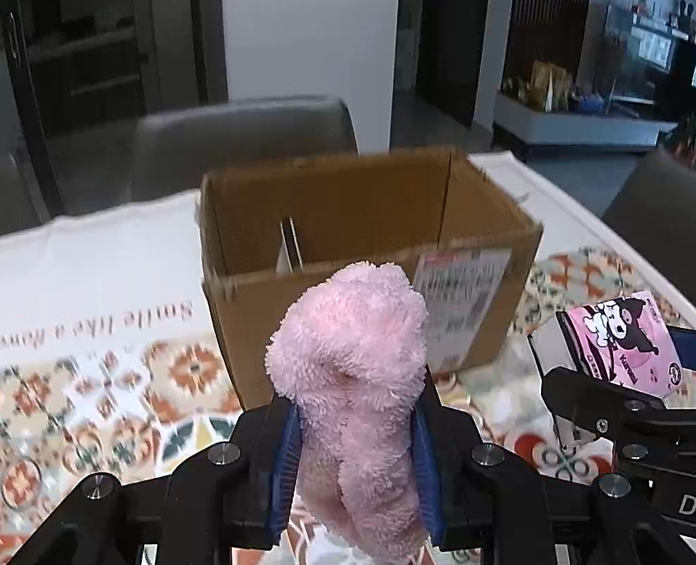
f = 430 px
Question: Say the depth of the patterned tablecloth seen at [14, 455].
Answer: 27.5 centimeters

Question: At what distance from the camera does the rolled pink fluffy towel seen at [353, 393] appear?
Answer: 9.7 centimeters

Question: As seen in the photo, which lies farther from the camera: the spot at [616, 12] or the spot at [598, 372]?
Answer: the spot at [616, 12]

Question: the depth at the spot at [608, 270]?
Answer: 49.2 centimeters

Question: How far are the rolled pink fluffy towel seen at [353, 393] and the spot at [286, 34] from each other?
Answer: 139.0 centimeters

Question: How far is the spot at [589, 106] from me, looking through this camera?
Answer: 221.5 centimeters

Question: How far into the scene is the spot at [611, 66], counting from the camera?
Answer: 214.7 centimeters

